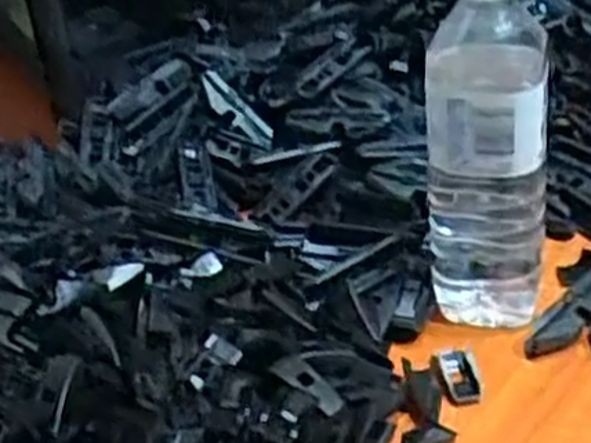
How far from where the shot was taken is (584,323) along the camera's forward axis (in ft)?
1.839

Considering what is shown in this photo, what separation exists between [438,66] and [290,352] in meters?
0.165

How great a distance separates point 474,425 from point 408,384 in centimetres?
4.1

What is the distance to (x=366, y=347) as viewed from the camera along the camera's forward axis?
1.792 feet

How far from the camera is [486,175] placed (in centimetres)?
53.9

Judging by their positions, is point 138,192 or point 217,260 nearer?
point 217,260

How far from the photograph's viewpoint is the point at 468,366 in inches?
21.45

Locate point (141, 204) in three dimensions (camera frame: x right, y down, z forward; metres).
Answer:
(-0.104, -0.011, 0.687)

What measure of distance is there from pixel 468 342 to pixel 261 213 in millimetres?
194

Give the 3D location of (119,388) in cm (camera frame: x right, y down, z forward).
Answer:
(-8.2, 7.7, 47.4)

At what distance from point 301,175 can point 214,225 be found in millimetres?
86

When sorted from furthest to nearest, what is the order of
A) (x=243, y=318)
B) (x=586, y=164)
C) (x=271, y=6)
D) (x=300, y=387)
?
(x=271, y=6)
(x=586, y=164)
(x=243, y=318)
(x=300, y=387)

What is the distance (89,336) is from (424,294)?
194 millimetres

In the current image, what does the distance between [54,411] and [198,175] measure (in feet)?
0.934

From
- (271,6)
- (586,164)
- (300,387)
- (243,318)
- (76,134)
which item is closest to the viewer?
(300,387)

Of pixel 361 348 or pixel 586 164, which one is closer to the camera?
pixel 361 348

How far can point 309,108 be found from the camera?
73.2 centimetres

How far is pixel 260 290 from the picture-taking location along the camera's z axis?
1.876 ft

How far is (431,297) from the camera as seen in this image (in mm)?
587

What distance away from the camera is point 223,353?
511 mm

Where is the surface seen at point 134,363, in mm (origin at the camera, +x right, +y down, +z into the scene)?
(-77, 69, 492)

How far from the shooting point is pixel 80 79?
31.19 inches

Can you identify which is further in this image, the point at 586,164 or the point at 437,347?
the point at 586,164
